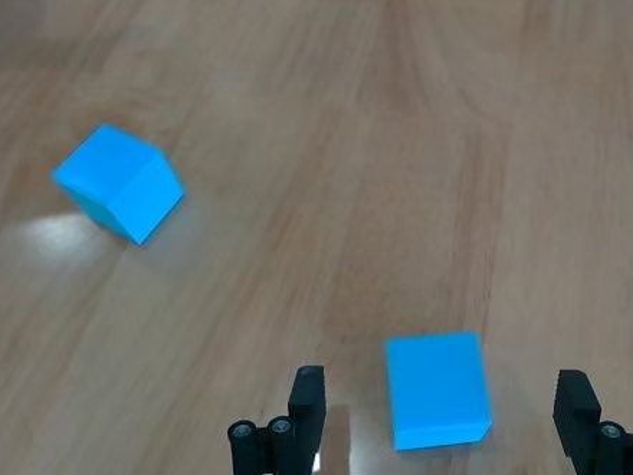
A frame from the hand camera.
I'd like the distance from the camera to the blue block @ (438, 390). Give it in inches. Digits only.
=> 6.9
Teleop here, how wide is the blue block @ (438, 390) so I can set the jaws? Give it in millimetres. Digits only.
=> 30
